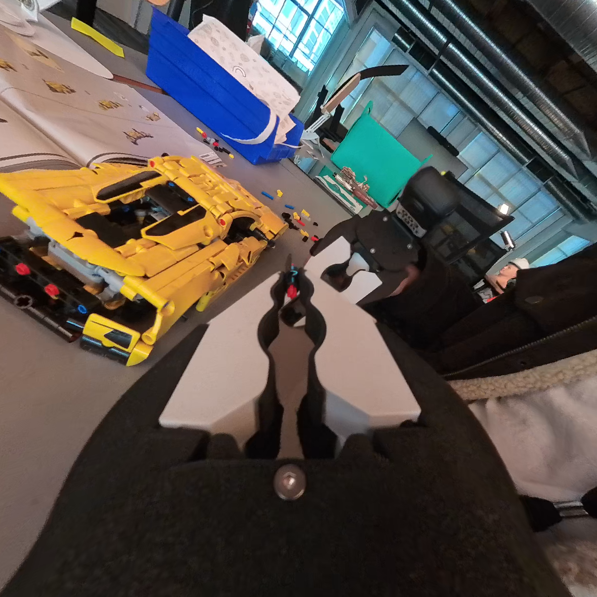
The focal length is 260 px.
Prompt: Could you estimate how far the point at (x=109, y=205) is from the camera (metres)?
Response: 0.155

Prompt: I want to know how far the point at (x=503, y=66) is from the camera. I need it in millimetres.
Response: 4034

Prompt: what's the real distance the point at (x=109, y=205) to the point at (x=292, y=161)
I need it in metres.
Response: 0.740

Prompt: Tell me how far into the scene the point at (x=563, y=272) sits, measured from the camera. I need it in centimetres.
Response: 30.3

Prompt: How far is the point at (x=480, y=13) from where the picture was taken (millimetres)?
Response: 3854

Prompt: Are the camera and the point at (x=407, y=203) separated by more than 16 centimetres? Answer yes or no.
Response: Yes

